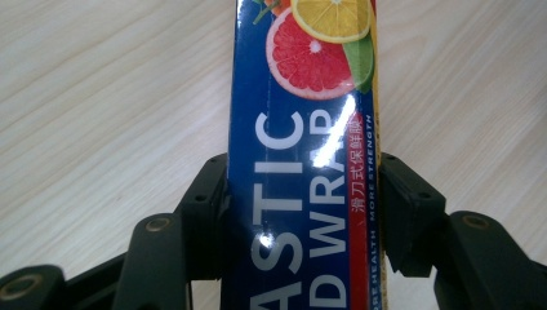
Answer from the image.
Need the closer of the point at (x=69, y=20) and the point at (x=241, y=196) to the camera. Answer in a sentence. Of the point at (x=69, y=20) and the point at (x=241, y=196), nearest the camera position is the point at (x=241, y=196).
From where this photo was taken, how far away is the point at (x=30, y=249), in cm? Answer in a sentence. From where the picture was taken, the point at (x=30, y=249) is about 14.9 cm away.
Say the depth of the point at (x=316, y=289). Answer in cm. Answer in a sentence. From the lens, the point at (x=316, y=289) is about 7.6 cm away.
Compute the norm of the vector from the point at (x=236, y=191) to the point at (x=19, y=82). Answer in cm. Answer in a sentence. distance from the point at (x=236, y=191) to the point at (x=19, y=82) is roughly 16.0 cm
